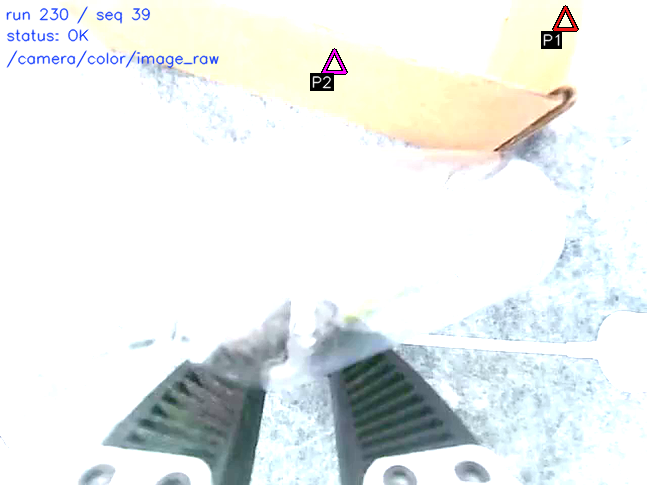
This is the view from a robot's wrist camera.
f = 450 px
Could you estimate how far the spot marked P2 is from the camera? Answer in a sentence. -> I'd say 0.115m.
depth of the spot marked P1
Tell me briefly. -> About 0.114m from the camera.
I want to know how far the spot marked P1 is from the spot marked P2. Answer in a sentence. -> It comes to 0.059m.
